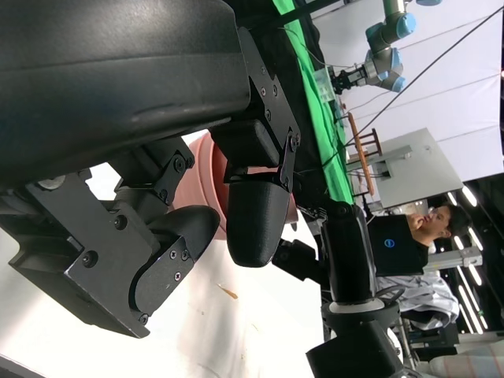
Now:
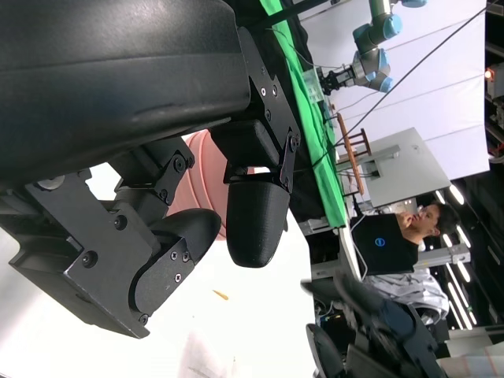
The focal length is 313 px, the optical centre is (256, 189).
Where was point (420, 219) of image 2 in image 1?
[430, 220]
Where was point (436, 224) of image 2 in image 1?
[447, 226]
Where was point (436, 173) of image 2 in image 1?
[448, 174]
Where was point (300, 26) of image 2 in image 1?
[312, 25]
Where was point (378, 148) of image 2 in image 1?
[389, 148]
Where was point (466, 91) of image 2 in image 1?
[481, 91]
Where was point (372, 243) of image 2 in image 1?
[381, 244]
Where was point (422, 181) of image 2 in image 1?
[433, 182]
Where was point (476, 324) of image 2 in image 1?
[487, 329]
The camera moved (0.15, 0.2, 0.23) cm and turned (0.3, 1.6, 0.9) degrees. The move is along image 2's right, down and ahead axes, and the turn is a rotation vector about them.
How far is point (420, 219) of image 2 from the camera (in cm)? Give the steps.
In image 1: (430, 220)
Lens distortion: small
Corrected for the turn = (430, 220) rotated by (-0.3, -1.6, -0.9) degrees = (419, 219)
Disparity in x = 419 − 420 = -1 px, too small to triangulate
Depth by eye ≈ 190.3 cm
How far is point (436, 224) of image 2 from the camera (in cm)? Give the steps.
In image 1: (447, 226)
Lens distortion: small
Corrected for the turn = (447, 226) rotated by (-0.3, -1.6, -0.9) degrees = (436, 224)
Disparity in x = 436 − 436 = 0 px, too small to triangulate
Depth by eye ≈ 187.7 cm
